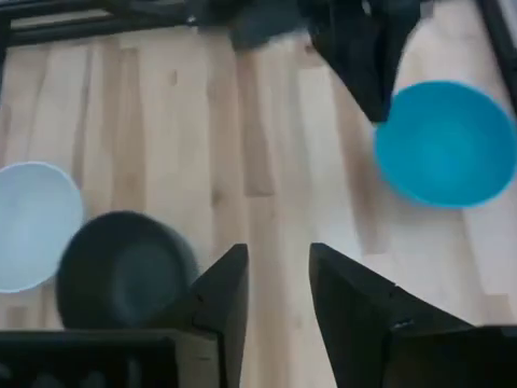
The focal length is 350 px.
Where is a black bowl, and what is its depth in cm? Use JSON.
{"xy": [127, 268], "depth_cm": 39.6}
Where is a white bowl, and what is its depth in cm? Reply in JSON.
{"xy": [19, 220], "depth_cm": 44.8}
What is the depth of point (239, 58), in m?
0.514
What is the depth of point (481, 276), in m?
0.400
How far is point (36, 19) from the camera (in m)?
0.554
